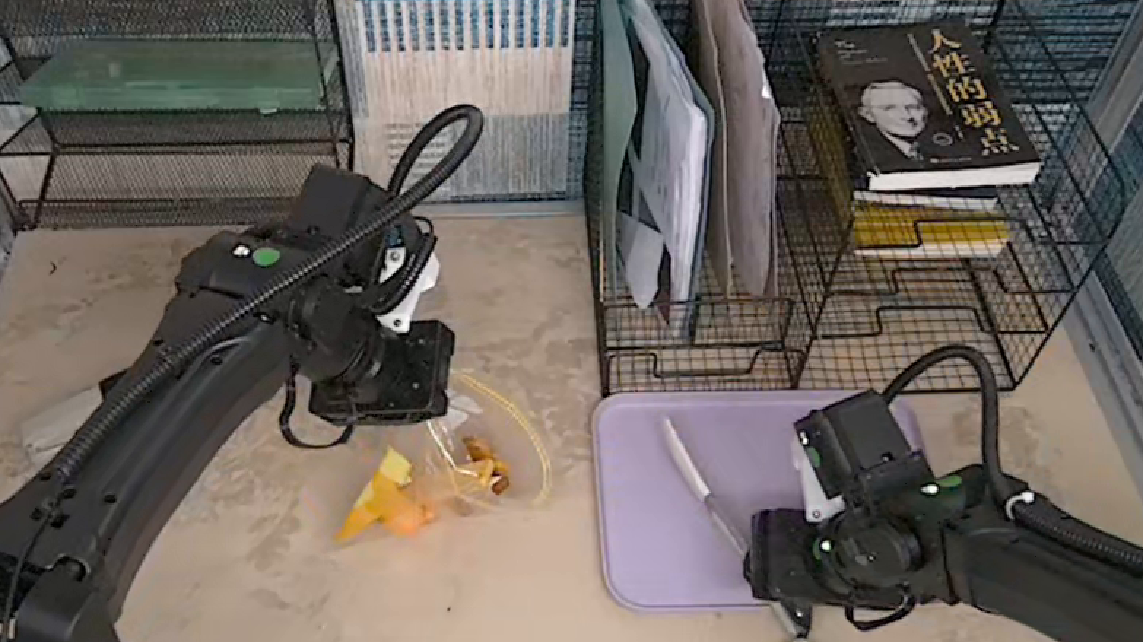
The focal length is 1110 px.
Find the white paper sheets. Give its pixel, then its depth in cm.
(680, 146), 90.3 cm
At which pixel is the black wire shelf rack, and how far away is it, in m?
(114, 50), 1.084 m
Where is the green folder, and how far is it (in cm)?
(616, 0), 100.7 cm
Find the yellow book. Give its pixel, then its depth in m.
(913, 223), 0.922 m
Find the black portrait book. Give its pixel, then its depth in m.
(917, 108), 0.996 m
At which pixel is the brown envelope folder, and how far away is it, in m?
(739, 29), 0.942 m
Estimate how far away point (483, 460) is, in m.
0.93
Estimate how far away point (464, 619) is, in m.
0.94
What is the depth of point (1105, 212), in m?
1.21
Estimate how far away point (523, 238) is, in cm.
122.0
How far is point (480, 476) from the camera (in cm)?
91.8
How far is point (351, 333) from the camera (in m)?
0.70
